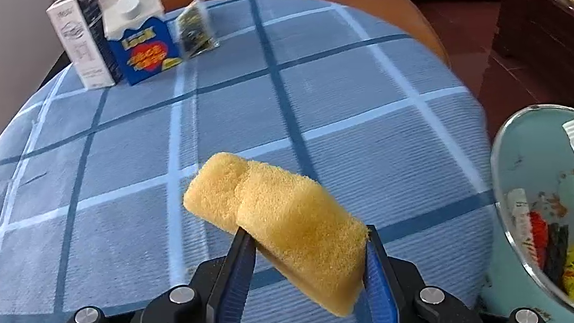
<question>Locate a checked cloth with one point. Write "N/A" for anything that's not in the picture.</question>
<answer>(120, 150)</answer>
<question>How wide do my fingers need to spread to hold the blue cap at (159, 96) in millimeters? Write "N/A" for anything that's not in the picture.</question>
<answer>N/A</answer>
